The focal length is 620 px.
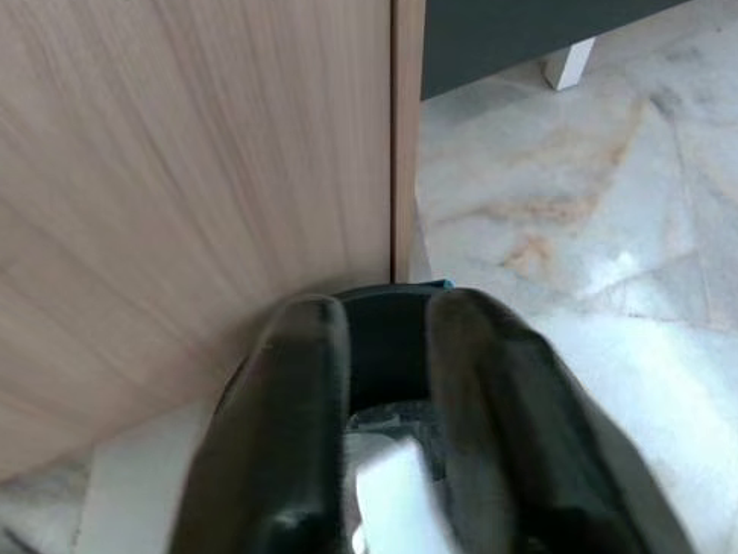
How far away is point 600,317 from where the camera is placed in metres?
0.774

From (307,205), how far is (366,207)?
53 millimetres

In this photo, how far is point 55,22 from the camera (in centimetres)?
22.1

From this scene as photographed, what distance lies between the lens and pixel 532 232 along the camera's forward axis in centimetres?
82.0

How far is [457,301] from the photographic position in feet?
0.301

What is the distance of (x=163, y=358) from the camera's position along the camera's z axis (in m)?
0.501

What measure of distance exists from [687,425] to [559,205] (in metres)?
0.312

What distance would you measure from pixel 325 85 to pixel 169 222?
12.1 cm

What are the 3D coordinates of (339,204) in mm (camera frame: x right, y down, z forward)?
(-21, -51, 421)

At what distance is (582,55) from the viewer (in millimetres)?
836

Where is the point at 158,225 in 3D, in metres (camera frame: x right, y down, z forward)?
(-0.123, -0.030, 0.349)

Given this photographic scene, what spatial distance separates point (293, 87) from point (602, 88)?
737 mm

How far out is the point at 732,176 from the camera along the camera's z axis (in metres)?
0.847

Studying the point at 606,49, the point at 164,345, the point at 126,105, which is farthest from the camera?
the point at 606,49

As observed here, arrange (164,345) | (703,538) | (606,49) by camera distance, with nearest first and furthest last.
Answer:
(164,345) < (703,538) < (606,49)

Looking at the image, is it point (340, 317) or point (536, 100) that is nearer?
point (340, 317)

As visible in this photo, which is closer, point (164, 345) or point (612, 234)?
point (164, 345)

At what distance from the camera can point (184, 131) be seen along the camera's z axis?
298mm

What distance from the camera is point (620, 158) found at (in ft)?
2.826

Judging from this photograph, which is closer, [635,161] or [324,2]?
[324,2]

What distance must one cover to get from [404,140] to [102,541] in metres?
0.562

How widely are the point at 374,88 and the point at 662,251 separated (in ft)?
1.984

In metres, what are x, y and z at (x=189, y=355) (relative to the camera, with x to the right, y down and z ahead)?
(-0.156, 0.068, 0.521)
